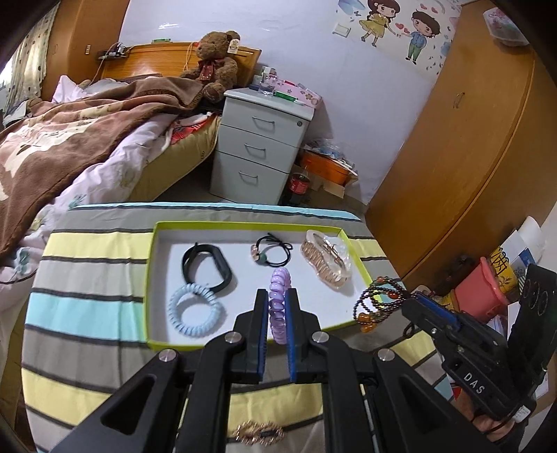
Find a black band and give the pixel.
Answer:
(207, 266)

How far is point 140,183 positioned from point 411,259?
1.047 meters

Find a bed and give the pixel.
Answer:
(69,139)

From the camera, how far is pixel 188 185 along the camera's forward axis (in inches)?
43.70

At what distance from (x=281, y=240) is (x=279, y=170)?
29.44 inches

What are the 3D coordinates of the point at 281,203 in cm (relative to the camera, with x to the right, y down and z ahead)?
(3.6, -20.5, 121.1)

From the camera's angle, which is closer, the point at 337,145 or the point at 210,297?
the point at 210,297

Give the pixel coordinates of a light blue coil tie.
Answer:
(195, 309)

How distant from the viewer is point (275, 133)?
0.860 meters

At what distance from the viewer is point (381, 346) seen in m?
0.241

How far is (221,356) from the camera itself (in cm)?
6.3

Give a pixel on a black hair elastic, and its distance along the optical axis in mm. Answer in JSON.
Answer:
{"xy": [273, 251], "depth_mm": 303}

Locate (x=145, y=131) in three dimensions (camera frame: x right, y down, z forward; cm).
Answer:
(-41.8, -34.6, 53.2)

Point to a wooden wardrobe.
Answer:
(470, 156)

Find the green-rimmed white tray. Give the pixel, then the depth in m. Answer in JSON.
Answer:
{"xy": [241, 299], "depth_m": 0.236}

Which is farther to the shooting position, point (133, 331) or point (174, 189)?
point (174, 189)

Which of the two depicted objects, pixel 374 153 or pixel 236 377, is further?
pixel 374 153

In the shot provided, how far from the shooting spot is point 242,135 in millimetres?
889

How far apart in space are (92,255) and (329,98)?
1.358 meters

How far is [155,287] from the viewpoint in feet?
0.668

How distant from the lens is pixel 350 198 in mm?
1482

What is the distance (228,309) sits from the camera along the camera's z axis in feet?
0.728

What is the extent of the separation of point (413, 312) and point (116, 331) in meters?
0.281
